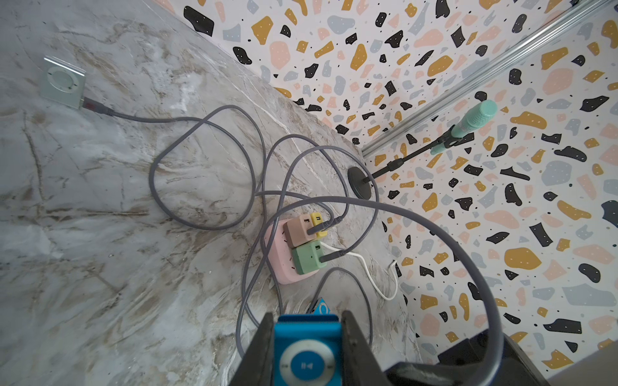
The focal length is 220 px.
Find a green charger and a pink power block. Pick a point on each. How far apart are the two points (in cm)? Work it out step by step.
Green charger: at (307, 253), depth ≈ 33.0 cm
Pink power block: at (280, 256), depth ≈ 33.7 cm
Difference in the image plane ≈ 4.3 cm
Depth difference = 33.7 − 33.0 = 0.7 cm
Total distance = √(difference in the image plane² + depth difference²) = √(4.3² + 0.7²) = 4.4 cm
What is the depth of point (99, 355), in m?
0.190
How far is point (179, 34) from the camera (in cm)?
39.5
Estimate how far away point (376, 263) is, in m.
0.608
